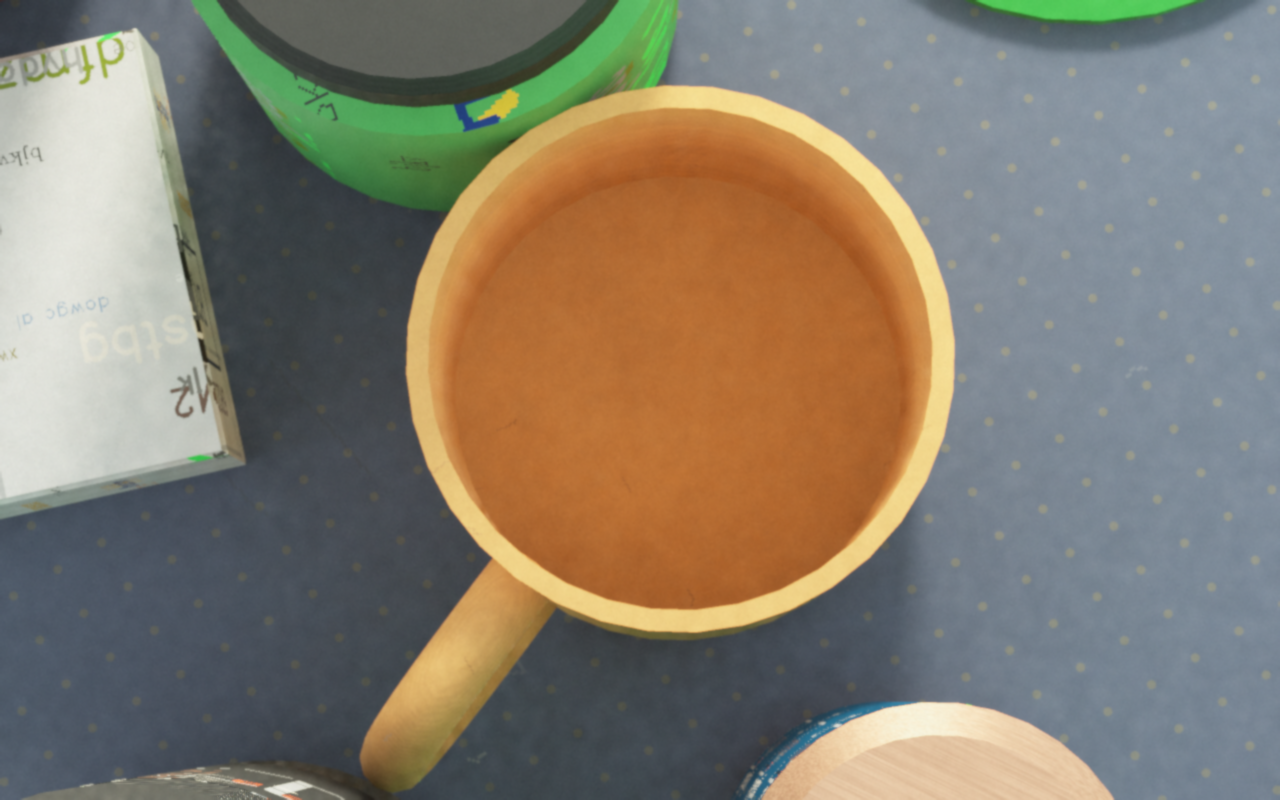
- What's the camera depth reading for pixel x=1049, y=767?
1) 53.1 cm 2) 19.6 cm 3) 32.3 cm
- 1)
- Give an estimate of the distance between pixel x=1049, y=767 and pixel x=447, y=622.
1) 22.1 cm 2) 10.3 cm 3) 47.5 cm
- 2)
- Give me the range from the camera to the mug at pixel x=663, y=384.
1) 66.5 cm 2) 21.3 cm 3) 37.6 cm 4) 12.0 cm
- 1)
